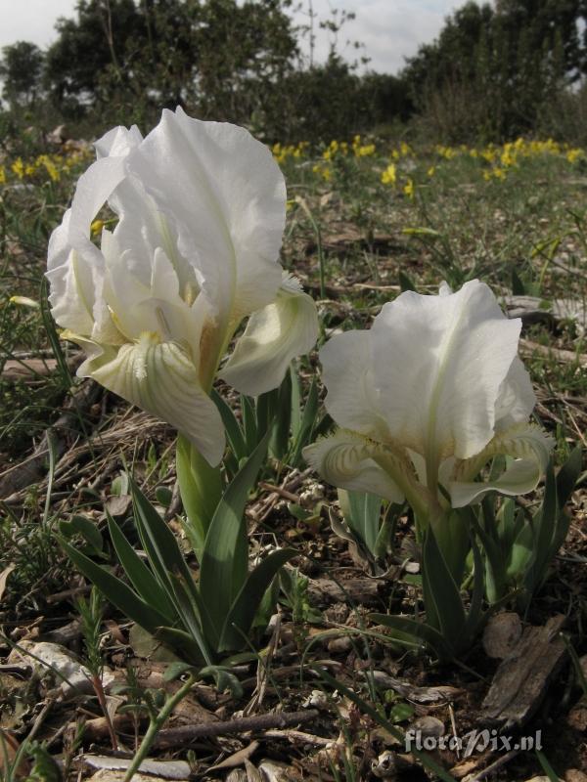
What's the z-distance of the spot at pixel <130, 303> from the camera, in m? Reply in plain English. From where the picture was taken, the spot at pixel <130, 303> is about 0.211 m away.
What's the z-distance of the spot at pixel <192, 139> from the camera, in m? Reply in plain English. From where the picture was taken, the spot at pixel <192, 139> is about 0.209 m away.
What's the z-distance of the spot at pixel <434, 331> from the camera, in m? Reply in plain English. From where the picture was taken, the spot at pixel <434, 331> is about 0.214 m away.
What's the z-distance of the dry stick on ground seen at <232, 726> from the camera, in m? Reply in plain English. From where the picture was taken, the dry stick on ground seen at <232, 726> is about 0.217 m away.
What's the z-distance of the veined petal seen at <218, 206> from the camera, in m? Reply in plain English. From where the picture was taken, the veined petal seen at <218, 206> is about 0.212 m away.
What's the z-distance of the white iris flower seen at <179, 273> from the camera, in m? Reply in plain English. From where the picture was taken, the white iris flower seen at <179, 273> is about 0.218 m away.
